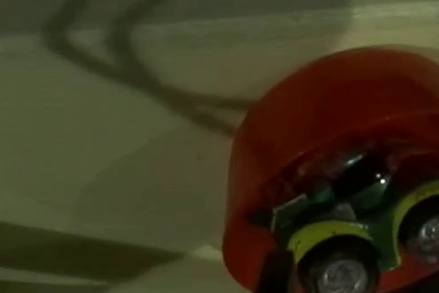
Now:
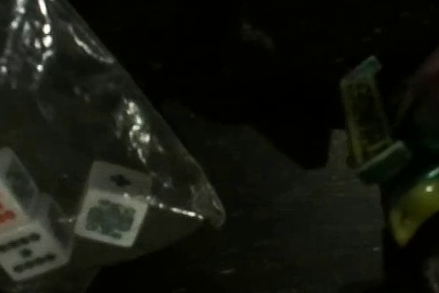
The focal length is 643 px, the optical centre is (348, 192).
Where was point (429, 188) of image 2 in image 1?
moved
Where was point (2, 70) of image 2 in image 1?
out of view
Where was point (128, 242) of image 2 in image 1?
out of view
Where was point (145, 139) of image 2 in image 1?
out of view
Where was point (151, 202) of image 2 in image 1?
out of view
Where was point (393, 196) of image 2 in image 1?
moved
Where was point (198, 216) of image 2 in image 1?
out of view
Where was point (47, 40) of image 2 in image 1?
out of view
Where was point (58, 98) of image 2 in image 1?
out of view
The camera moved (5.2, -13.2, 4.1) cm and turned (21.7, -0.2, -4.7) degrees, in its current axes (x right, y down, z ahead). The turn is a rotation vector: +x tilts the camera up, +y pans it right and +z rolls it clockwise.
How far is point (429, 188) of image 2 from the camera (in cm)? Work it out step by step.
In image 1: it moved, so can't triangulate
Depth ≈ 13.5 cm
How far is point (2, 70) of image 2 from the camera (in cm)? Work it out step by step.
In image 1: out of view, so can't triangulate
Depth ≈ 15.2 cm
